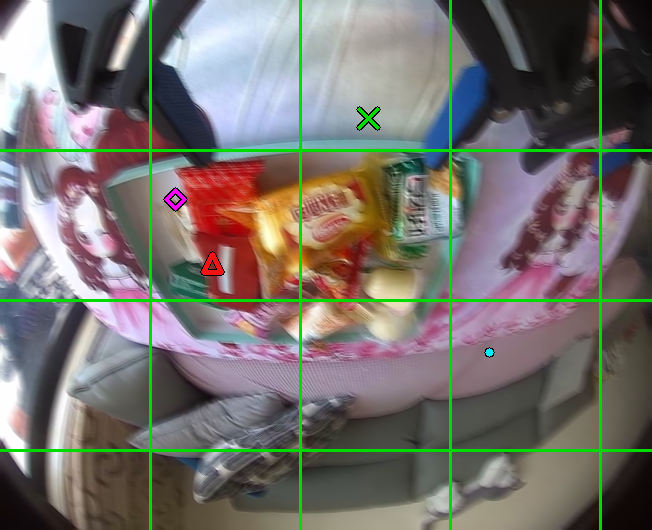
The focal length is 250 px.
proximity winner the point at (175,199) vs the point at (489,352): The point at (175,199)
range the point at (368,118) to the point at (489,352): 0.67 m
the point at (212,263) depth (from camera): 0.17 m
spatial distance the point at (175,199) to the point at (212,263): 0.06 m
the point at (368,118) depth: 0.15 m
